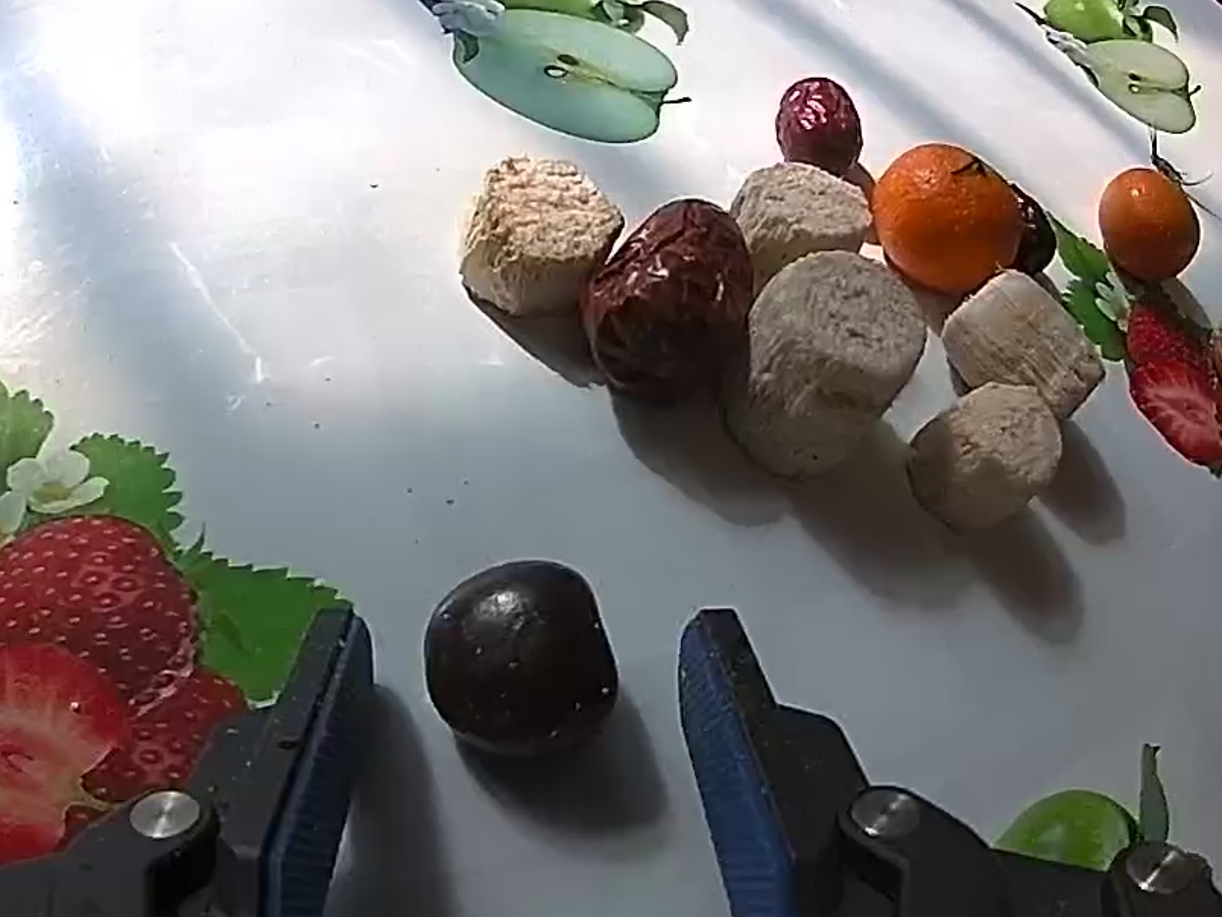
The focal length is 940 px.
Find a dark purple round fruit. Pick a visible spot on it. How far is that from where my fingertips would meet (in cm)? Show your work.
Where the fingertips would meet: pixel (525, 633), depth ≈ 13.1 cm
Dark purple round fruit: pixel (517, 657), depth ≈ 11.2 cm
Forward = object depth - fingertip depth = 11.2 - 13.1 = -1.9 cm
Right of the fingertips ≈ -0.1 cm
Down from the fingertips ≈ -0.2 cm
Distance = √(forward² + right² + down²) = √((-1.9)² + (-0.1)² + (-0.2)²) = 1.9 cm
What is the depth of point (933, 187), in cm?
18.5
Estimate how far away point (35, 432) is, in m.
0.134
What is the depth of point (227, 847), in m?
0.072
